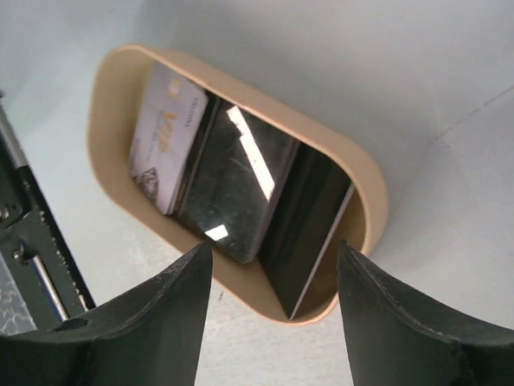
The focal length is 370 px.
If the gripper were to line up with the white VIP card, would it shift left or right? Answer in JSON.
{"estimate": "left"}

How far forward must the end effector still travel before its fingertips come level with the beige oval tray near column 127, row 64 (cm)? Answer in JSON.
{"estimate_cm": 12.7}

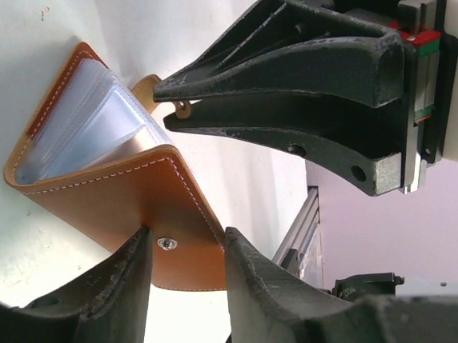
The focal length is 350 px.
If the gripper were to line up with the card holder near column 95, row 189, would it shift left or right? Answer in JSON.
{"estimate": "left"}

